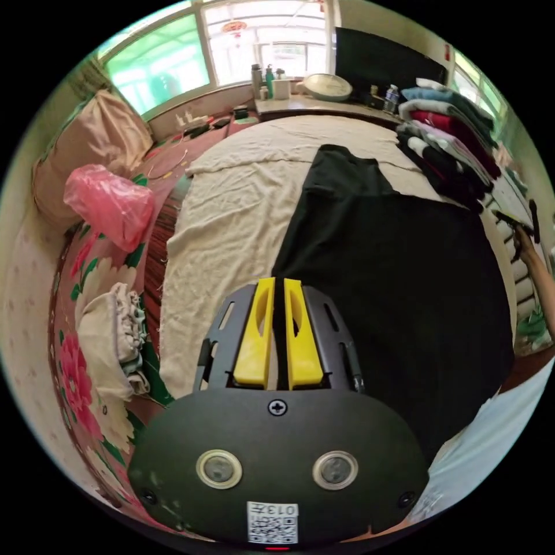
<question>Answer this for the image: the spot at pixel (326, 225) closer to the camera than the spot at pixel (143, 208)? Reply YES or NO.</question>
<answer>YES</answer>
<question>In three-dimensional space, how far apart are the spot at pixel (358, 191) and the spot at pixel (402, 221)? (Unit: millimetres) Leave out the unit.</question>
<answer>103</answer>
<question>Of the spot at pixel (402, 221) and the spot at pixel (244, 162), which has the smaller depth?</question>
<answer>spot at pixel (402, 221)</answer>
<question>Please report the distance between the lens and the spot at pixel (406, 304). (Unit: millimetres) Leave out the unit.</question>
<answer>190</answer>
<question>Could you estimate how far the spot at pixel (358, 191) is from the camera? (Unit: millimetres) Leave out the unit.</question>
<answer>270</answer>
